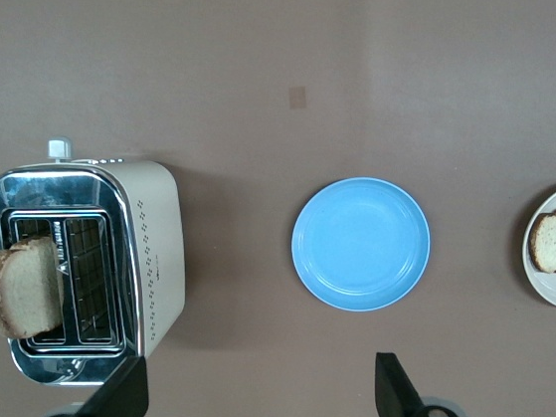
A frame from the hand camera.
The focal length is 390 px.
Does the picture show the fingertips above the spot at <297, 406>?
yes
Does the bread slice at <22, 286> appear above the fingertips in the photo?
yes
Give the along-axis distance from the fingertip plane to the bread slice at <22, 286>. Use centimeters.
21.7
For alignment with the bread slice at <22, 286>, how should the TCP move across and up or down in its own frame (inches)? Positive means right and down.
[-10.1, 1.0]
